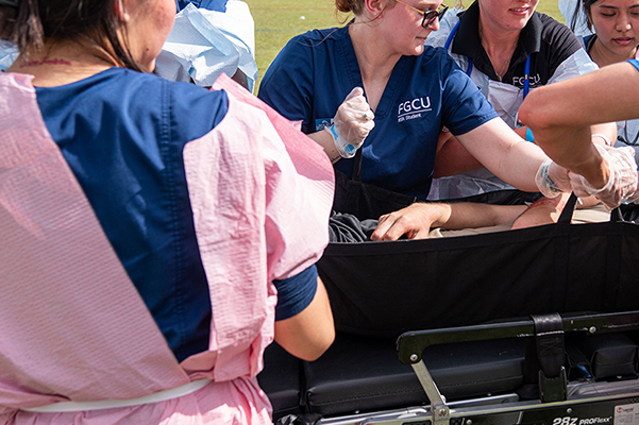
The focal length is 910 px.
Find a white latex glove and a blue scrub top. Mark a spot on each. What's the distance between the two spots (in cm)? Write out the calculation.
White latex glove: at (352, 123), depth ≈ 178.2 cm
Blue scrub top: at (397, 109), depth ≈ 197.1 cm
Offset in the image plane ≈ 9.8 cm
Depth offset = 197.1 - 178.2 = 18.9 cm
Total distance = √(offset in the image plane² + depth offset²) = √(9.8² + 18.9²) = 21.3 cm
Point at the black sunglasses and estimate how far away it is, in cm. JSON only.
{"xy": [424, 14], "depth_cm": 193.4}
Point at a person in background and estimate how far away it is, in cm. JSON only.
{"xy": [503, 37], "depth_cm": 222.9}
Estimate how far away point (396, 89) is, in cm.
197.9
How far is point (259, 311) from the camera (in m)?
1.183
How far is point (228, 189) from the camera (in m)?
1.144
